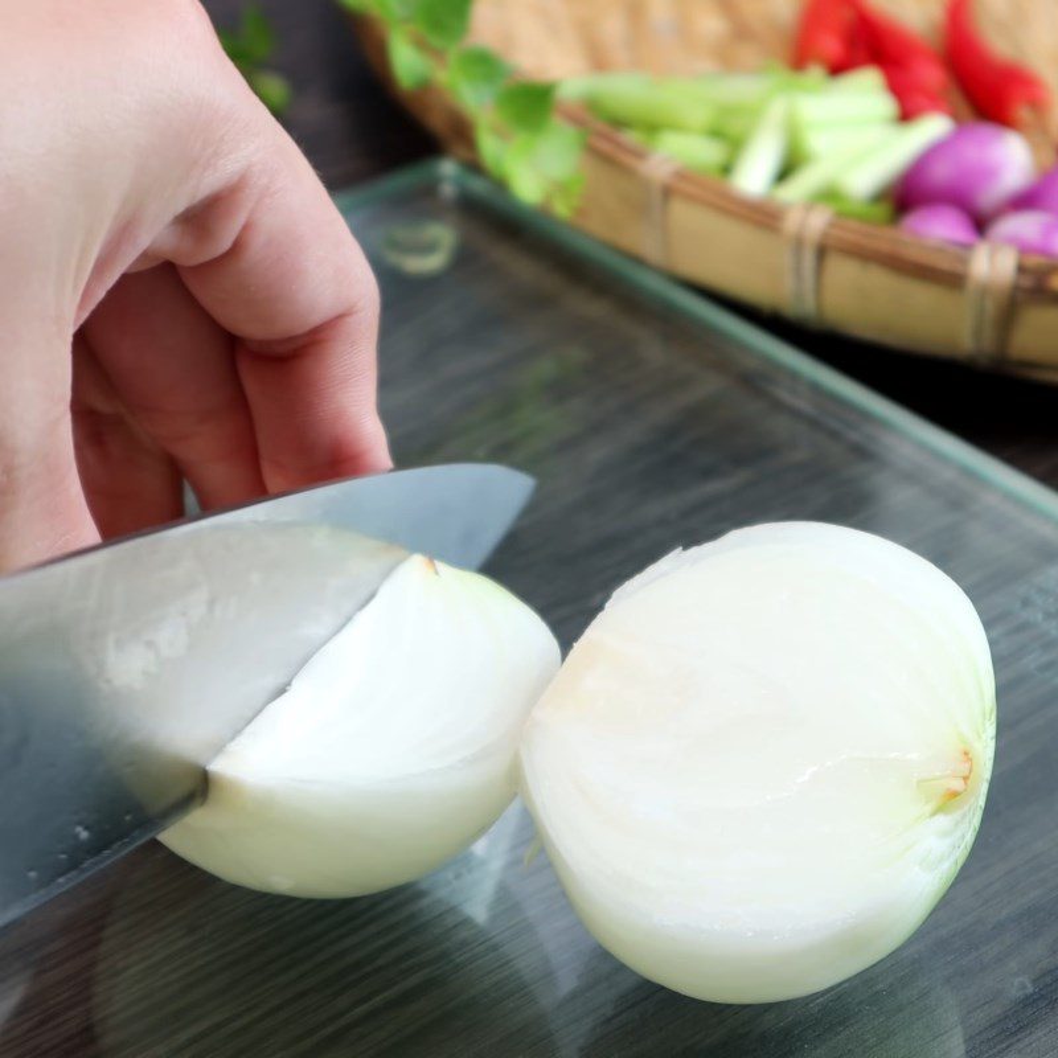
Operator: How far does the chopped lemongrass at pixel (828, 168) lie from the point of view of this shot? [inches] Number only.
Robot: 25.9
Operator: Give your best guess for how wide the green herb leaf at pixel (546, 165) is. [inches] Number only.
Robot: 0.9
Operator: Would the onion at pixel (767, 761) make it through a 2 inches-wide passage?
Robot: no
